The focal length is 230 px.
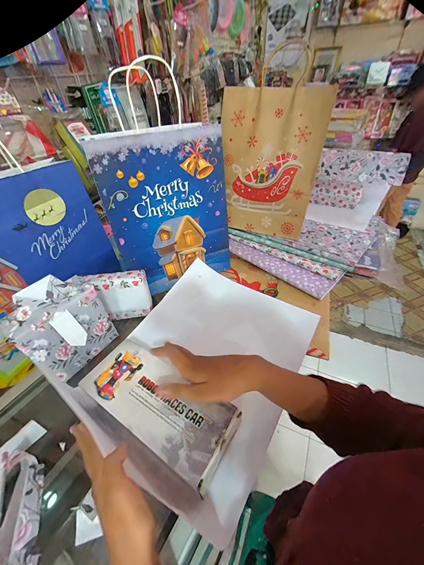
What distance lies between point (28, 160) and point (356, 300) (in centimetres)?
229.4

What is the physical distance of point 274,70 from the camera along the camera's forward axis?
196.1 centimetres

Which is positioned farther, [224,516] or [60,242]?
[60,242]

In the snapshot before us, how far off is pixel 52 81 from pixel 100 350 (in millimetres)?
625

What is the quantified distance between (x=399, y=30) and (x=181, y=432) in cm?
203.3

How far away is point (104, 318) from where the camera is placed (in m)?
0.448

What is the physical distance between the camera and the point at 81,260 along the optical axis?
54.4cm

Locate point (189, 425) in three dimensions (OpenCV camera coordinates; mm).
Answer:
(-29, 180, 295)

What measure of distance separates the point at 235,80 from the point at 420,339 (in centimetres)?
218.8

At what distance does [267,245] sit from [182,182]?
0.292 metres

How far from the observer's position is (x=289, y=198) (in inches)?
23.48

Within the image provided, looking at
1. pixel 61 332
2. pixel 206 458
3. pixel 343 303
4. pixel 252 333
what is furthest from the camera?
pixel 343 303

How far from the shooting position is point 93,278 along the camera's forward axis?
1.592 ft

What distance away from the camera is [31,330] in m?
0.349

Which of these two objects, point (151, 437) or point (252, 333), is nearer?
point (151, 437)

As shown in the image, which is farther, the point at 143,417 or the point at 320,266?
the point at 320,266

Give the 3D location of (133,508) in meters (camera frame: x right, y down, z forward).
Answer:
(-0.068, 0.197, 0.204)

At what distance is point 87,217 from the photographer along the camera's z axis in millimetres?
535

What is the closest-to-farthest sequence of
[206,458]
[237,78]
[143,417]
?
[206,458]
[143,417]
[237,78]

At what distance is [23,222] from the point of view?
449 millimetres

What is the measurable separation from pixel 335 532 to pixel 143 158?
563 mm

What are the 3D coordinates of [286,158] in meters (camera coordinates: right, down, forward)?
(0.175, -0.293, 0.554)

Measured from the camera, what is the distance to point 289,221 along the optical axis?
2.059 ft
